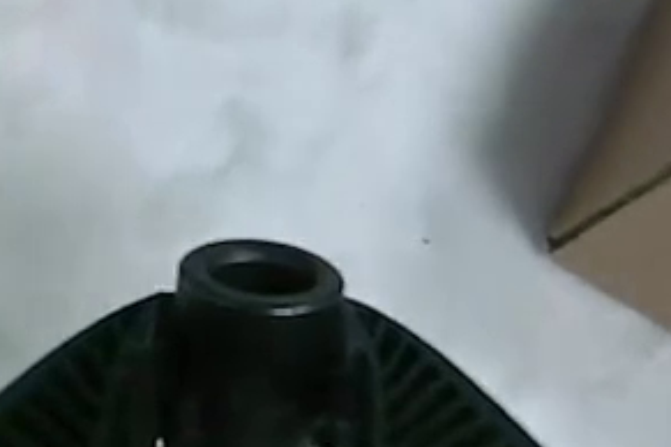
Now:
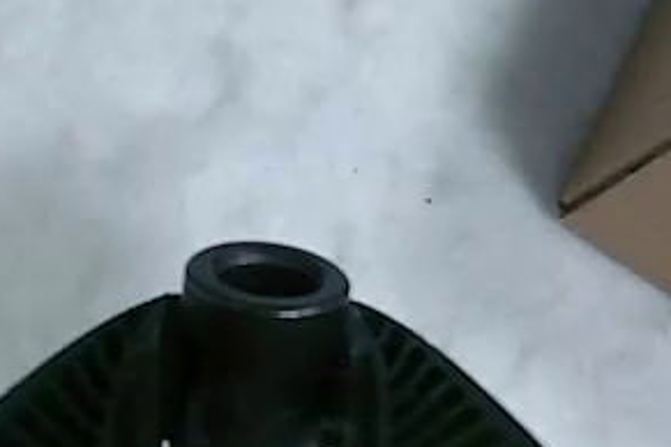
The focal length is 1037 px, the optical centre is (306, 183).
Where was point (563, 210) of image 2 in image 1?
[552, 246]
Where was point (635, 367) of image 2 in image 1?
[622, 390]
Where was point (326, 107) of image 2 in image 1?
[329, 155]
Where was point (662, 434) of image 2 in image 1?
out of view
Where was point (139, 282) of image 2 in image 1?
hidden
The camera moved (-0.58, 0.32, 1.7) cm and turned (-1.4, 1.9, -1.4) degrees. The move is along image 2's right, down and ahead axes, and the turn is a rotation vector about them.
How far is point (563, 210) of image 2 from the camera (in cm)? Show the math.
Match in image 1: (552, 246)
Lens distortion: small
Corrected for the turn = (552, 246) rotated by (1.4, -1.9, 1.4) degrees = (514, 226)
Disparity in x = 514 - 563 = -49 px
Pixels from centre = 514 - 306 = 208 px
Depth = (focal length · move right - pixels from centre · move ahead) / disparity = (1037 · (-0.58) - 208 · 1.7) / (-49) = (-601.46 - 353.6) / (-49) = -955.06 / (-49) = 19.5 cm
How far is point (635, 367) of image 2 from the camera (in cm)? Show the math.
Match in image 1: (622, 390)
Lens distortion: small
Corrected for the turn = (622, 390) rotated by (1.4, -1.9, 1.4) degrees = (579, 369)
Disparity in x = 579 - 635 = -56 px
Pixels from centre = 579 - 306 = 273 px
Depth = (focal length · move right - pixels from centre · move ahead) / disparity = (1037 · (-0.58) - 273 · 1.7) / (-56) = (-601.46 - 464.1) / (-56) = -1065.56 / (-56) = 19.0 cm
